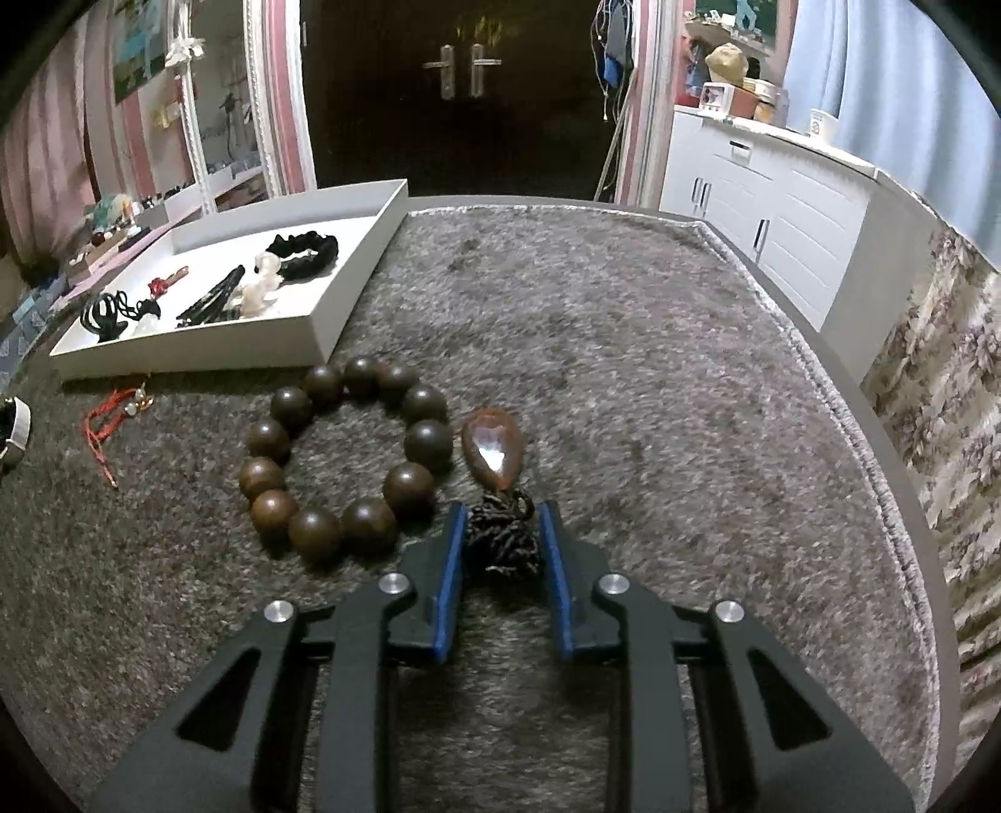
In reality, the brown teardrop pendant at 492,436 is 0.02 m wide.
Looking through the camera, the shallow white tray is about 0.16 m away.
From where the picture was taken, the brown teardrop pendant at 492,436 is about 0.14 m away.
